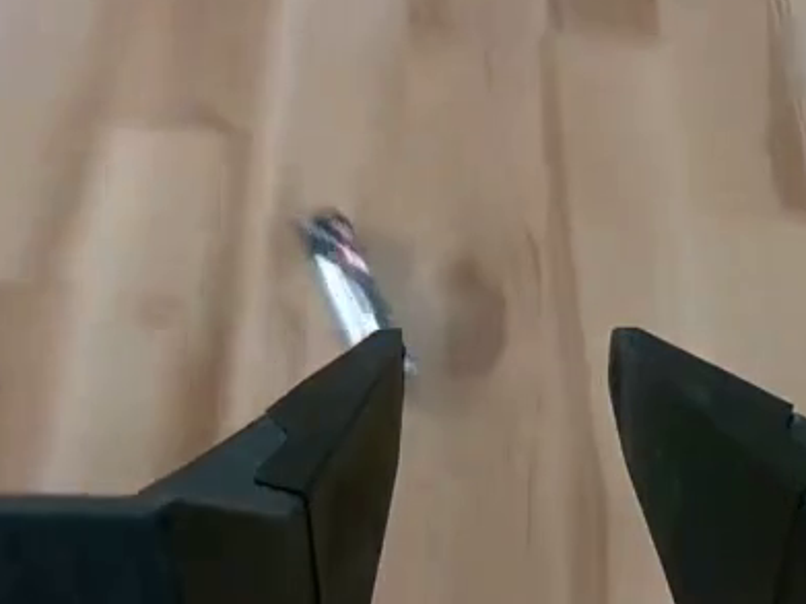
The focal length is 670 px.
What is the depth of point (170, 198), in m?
0.189
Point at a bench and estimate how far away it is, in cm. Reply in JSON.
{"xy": [38, 114], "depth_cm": 19.4}
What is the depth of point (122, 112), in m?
0.197
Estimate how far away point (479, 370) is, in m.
0.180
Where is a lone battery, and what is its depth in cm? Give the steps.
Position in the image: (343, 287)
Edges: (322, 285), (366, 264)
Apparent size = sqrt((366 - 322)^2 + (285 - 264)^2) = 49 px
Physical size ≈ 1.4 cm
Distance from the camera = focal length * physical size / apparent size = 670 * 1.4 / 49 = 19.1 cm
